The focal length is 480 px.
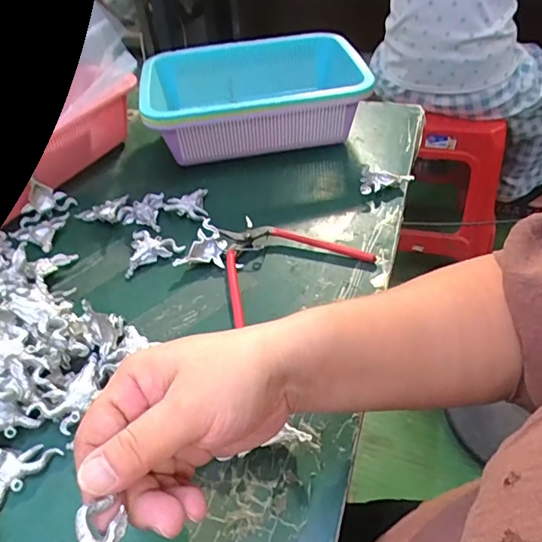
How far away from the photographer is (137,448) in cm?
20.2

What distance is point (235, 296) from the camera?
41.2 cm

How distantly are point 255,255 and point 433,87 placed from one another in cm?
82.4

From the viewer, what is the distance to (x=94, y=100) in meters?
0.543

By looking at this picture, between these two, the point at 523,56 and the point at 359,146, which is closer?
the point at 359,146

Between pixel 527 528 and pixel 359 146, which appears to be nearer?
pixel 527 528

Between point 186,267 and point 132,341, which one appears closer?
point 132,341

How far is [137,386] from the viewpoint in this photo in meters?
0.222

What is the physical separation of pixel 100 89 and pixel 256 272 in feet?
0.978

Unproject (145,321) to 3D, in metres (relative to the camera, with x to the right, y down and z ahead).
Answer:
(-0.107, 0.043, 0.406)

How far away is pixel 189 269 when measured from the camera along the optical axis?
0.450 meters

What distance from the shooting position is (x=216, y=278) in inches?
17.21

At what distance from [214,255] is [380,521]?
305 mm

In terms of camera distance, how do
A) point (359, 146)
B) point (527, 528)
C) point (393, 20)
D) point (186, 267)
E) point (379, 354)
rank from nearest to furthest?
point (527, 528)
point (379, 354)
point (186, 267)
point (359, 146)
point (393, 20)

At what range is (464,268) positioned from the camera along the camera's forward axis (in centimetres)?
31.5

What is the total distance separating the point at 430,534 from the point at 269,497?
0.096 meters

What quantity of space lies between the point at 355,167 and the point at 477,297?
290mm

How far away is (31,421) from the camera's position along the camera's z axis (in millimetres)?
332

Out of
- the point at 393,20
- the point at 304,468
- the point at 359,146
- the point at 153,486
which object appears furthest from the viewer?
the point at 393,20

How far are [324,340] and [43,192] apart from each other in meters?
0.402

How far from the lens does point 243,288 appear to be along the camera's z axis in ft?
1.393

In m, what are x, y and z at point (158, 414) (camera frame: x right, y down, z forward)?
(-0.049, 0.062, 0.206)

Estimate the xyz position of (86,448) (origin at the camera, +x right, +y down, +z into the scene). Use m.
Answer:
(-0.083, 0.080, 0.213)
